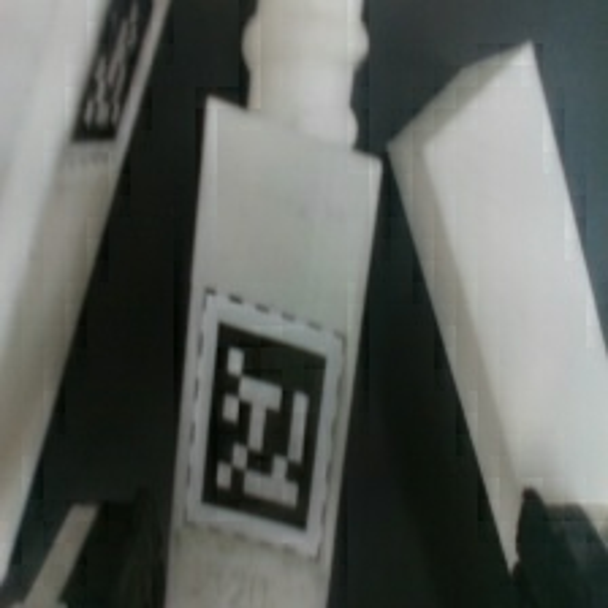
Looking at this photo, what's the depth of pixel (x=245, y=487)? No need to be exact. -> approximately 8 centimetres
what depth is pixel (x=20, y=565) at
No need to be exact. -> approximately 11 centimetres
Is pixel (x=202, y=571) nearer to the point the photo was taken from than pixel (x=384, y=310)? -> yes
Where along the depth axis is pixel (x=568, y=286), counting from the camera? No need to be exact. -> approximately 8 centimetres
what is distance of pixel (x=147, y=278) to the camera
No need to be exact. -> approximately 10 centimetres
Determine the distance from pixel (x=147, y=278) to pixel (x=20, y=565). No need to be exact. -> approximately 6 centimetres
